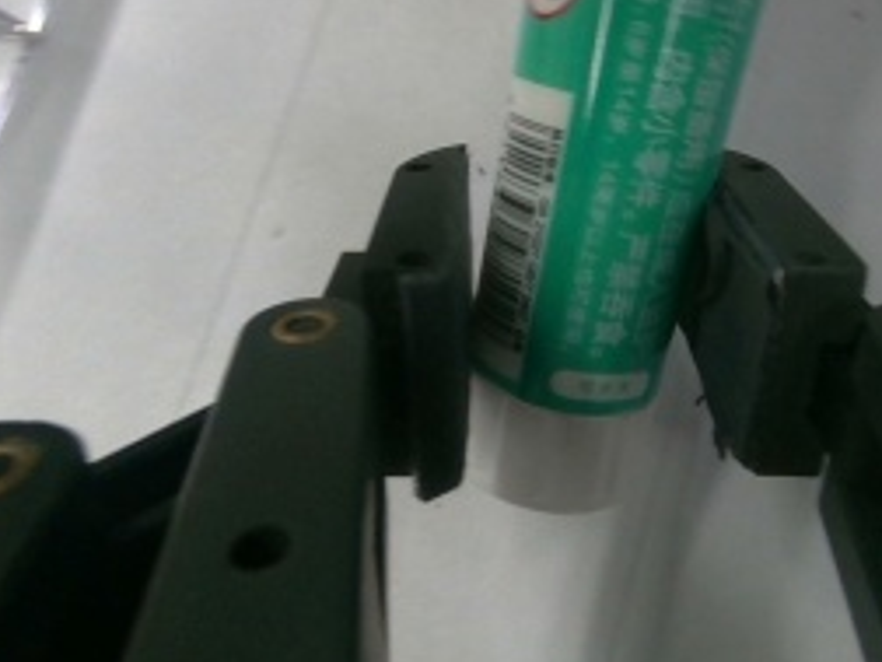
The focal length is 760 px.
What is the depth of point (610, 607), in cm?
11.0
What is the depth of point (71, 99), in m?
0.182
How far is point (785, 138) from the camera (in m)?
0.119
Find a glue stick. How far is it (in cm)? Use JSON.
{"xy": [607, 141], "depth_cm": 7.6}
